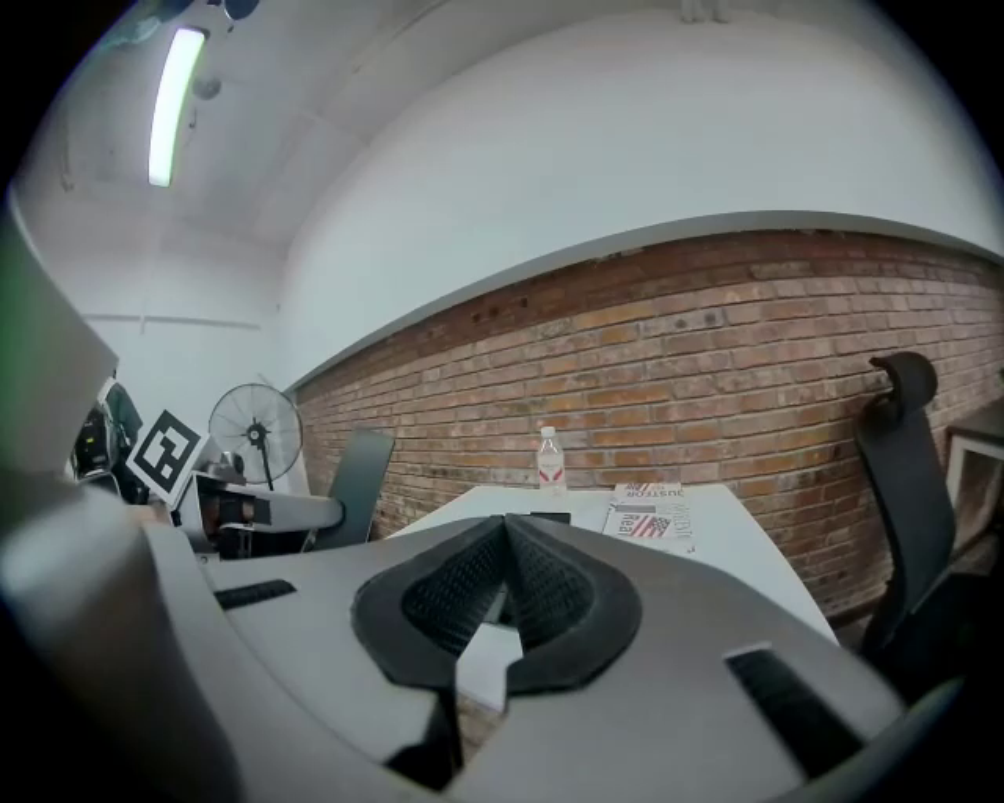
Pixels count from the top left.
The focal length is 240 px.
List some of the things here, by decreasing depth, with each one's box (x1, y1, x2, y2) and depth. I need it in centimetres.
1. clear plastic bottle: [537, 427, 566, 494], 52.7 cm
2. black office chair: [314, 430, 395, 550], 20.6 cm

